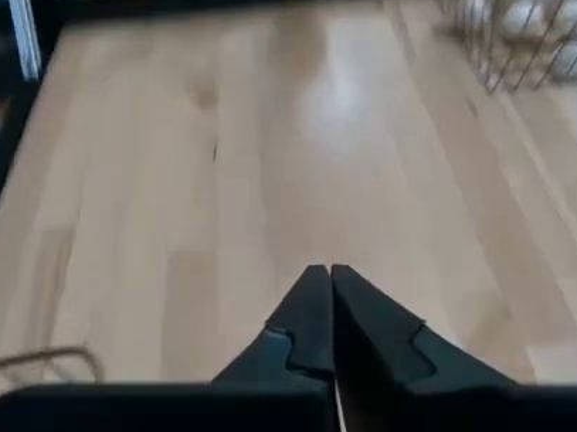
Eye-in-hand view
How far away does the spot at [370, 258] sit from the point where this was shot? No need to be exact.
roughly 0.41 m
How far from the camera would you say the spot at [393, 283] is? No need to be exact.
roughly 0.39 m
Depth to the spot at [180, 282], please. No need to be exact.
roughly 0.40 m
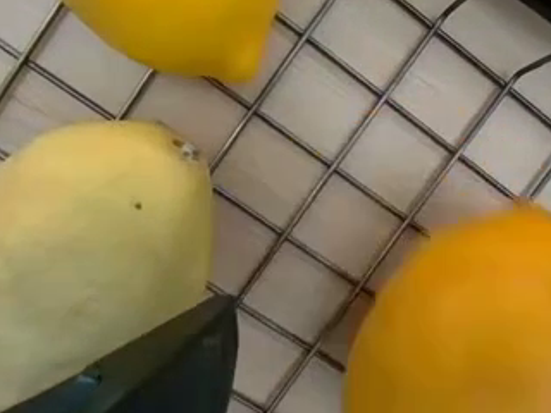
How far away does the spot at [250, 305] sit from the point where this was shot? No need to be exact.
roughly 0.17 m
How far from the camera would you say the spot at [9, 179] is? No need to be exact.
roughly 0.12 m
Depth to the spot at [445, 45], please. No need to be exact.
roughly 0.16 m
